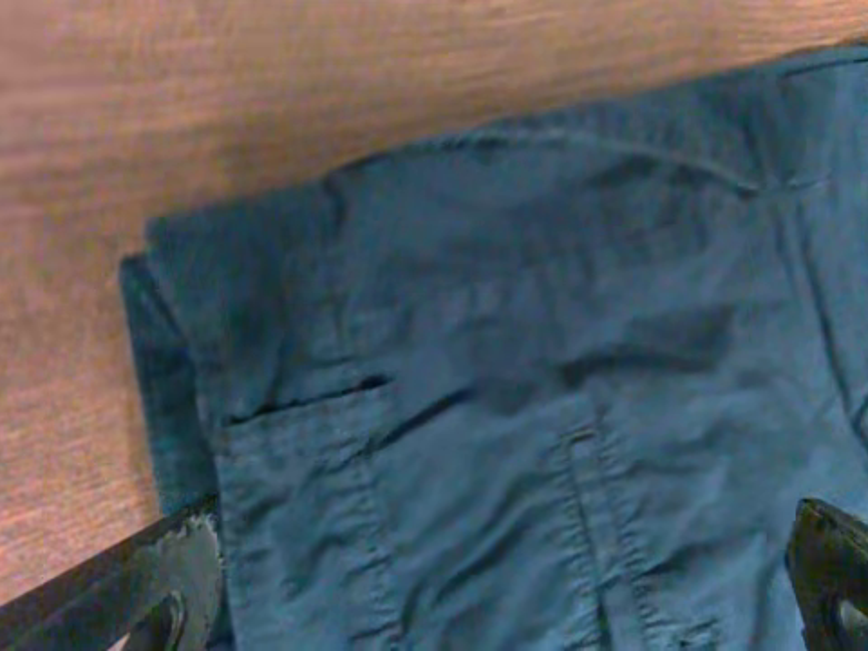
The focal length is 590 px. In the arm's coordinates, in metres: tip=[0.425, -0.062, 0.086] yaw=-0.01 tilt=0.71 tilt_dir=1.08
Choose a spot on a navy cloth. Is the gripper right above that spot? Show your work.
Navy cloth: at (624, 319)
Spot straight below the gripper: (396, 483)
Gap right in the picture ≈ 0.081 m
Gap up in the picture ≈ 0.056 m
Picture right, in the arm's axes = (cos(yaw), sin(yaw)) = (cos(-0.01), sin(-0.01)) = (1.000, -0.010)
Picture up, in the arm's axes = (-sin(yaw), cos(yaw)) = (0.010, 1.000)
Move = gap right · picture right + gap up · picture up = 0.081 · (1.000, -0.010) + 0.056 · (0.010, 1.000) = (0.082, 0.055) m
Goal = tip + move = (0.425, -0.062) + (0.082, 0.055) = (0.507, -0.007) m
Length of the move = √(0.082² + 0.055²) = 0.099 m
Lined up (within 0.02 m)? 0.099 ≥ 0.02, so no
